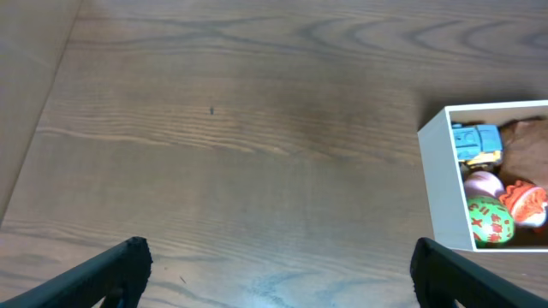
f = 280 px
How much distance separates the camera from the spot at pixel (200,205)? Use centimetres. 47.6
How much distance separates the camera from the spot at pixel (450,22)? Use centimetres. 51.6
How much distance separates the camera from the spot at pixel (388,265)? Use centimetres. 42.0
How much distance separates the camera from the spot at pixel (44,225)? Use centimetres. 49.9
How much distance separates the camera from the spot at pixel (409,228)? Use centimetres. 43.1
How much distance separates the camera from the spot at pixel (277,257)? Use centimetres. 44.1
